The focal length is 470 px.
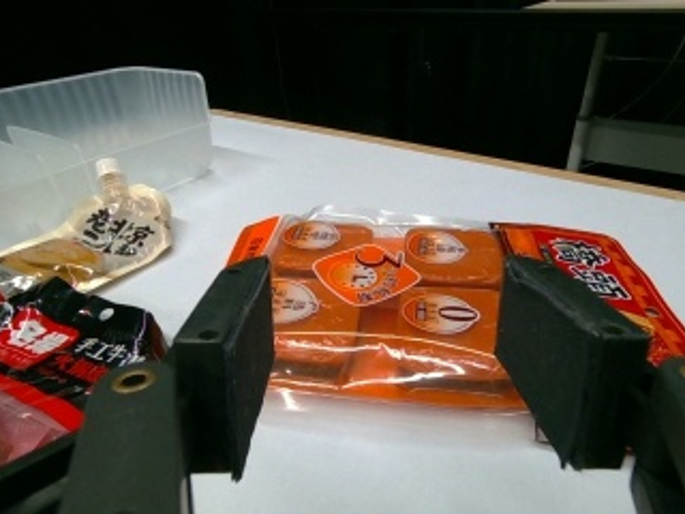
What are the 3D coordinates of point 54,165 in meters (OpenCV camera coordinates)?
(-0.235, -0.074, 0.379)

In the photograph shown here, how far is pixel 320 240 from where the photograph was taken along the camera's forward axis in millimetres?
289

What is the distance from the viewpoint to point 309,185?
17.07 inches

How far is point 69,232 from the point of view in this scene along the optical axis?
1.134 feet

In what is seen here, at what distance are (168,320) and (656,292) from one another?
283 millimetres

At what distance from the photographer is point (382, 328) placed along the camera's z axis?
0.223 metres

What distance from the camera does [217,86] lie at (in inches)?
63.95

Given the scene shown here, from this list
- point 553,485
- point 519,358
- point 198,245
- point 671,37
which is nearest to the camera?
point 519,358

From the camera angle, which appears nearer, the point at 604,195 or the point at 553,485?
the point at 553,485

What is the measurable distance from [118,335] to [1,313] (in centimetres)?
7.5

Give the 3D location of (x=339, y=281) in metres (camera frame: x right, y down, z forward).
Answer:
(-0.002, 0.013, 0.256)

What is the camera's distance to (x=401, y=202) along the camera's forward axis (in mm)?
395

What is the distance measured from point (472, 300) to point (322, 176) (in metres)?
0.252

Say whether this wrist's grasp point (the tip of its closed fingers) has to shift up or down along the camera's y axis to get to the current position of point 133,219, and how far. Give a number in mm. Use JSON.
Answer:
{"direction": "up", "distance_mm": 35}

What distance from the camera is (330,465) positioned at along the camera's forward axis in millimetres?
187

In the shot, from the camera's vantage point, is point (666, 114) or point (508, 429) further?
point (666, 114)

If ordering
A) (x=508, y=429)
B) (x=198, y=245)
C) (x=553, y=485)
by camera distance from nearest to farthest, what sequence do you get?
1. (x=553, y=485)
2. (x=508, y=429)
3. (x=198, y=245)

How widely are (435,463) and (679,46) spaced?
186.5 centimetres

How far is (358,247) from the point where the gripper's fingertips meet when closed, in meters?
0.173

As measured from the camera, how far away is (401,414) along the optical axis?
20.7 centimetres

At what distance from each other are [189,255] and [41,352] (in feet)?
0.397

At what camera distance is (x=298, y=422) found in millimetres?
205

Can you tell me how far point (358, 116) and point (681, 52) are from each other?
109.4 cm

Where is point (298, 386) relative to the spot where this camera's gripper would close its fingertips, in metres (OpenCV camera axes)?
(-0.029, 0.051, 0.095)

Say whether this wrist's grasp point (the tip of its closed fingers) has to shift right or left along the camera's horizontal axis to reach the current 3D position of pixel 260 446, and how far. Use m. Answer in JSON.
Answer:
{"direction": "left", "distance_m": 0.044}

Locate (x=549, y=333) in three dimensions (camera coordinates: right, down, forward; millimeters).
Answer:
(36, 13, 80)

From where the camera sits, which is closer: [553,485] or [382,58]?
[553,485]
